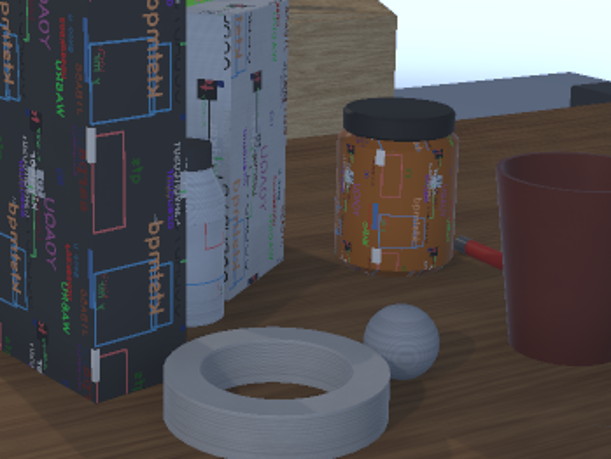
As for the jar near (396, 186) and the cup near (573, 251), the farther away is the jar.
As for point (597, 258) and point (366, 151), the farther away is point (366, 151).
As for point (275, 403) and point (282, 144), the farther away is point (282, 144).
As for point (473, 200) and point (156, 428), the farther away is point (473, 200).
